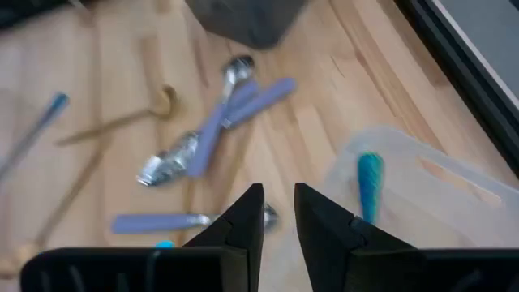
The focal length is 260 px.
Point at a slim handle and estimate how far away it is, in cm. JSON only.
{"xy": [276, 92], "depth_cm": 29.0}
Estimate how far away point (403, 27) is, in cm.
29.3
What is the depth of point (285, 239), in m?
0.24
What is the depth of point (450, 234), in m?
0.21
